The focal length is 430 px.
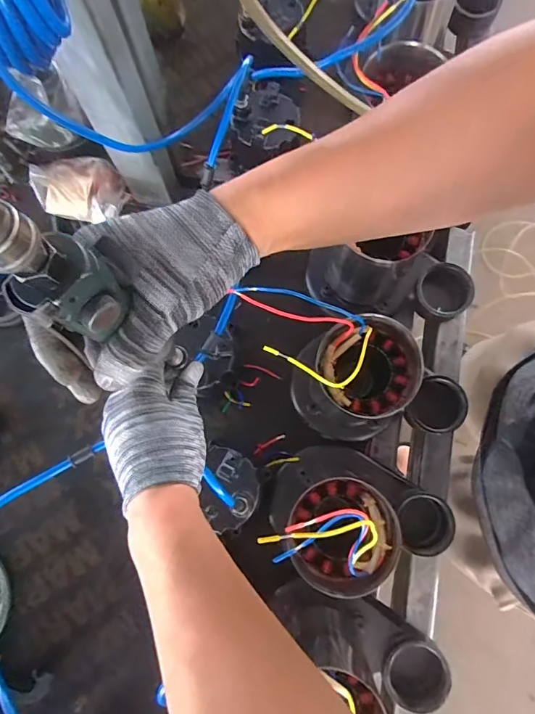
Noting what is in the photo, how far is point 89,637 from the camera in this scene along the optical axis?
1.648 ft

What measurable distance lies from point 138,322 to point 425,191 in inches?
7.26

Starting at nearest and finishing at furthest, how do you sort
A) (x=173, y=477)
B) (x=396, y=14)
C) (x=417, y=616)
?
1. (x=173, y=477)
2. (x=396, y=14)
3. (x=417, y=616)

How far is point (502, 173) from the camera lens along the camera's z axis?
0.25 m

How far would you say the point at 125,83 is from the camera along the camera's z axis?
39.4cm

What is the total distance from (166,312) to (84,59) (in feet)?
0.93

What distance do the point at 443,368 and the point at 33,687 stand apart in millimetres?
601

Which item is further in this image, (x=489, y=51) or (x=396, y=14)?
(x=396, y=14)

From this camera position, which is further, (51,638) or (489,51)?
(51,638)

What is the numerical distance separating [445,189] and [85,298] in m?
0.21

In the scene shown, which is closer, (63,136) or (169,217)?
(169,217)

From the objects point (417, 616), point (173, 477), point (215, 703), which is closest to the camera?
point (215, 703)

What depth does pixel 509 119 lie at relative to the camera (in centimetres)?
23.8

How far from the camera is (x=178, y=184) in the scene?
595mm

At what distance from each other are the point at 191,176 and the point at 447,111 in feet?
1.44

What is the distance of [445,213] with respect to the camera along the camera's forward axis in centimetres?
27.7

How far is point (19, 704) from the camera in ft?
1.54

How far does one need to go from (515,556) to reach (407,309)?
293 mm

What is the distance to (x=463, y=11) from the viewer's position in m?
0.59

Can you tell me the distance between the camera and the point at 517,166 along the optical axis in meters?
0.25

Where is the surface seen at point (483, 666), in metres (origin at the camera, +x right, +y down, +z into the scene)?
(0.589, 0.845, 1.182)

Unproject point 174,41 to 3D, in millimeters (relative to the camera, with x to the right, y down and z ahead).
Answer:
(-139, -471, 646)

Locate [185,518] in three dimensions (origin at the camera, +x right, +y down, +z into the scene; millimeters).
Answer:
(-60, 118, 318)
